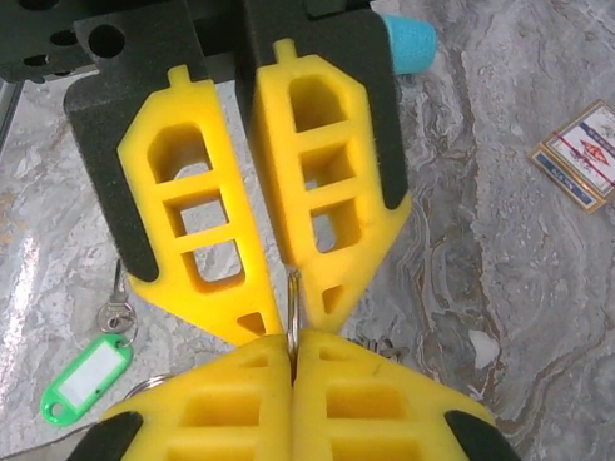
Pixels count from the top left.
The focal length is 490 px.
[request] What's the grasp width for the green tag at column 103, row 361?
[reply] roughly 0.9 in
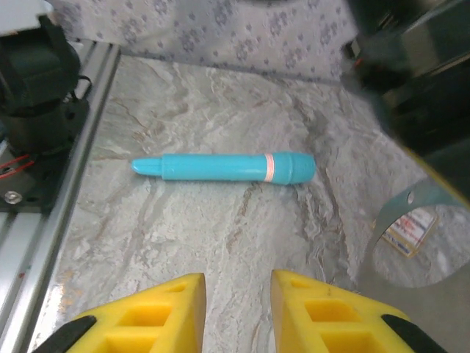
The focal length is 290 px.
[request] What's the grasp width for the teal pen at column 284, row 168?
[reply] roughly 1.3 in
